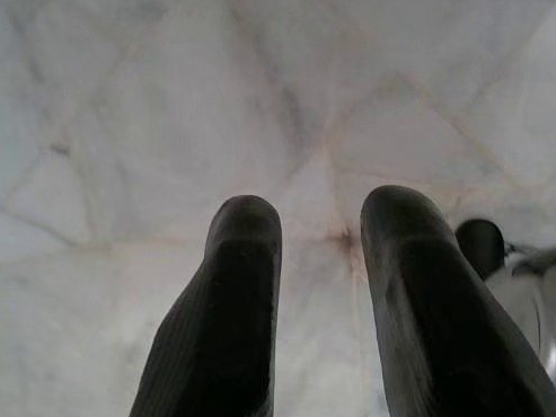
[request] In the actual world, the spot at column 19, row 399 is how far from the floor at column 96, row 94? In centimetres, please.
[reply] 50.1 cm
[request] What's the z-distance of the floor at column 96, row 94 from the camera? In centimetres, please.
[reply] 68.3 cm
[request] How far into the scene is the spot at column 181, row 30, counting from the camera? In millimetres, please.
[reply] 657 mm
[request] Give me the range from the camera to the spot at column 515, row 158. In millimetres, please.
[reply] 595 mm
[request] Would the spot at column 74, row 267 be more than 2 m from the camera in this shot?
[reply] no
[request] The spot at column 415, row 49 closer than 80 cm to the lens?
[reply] yes
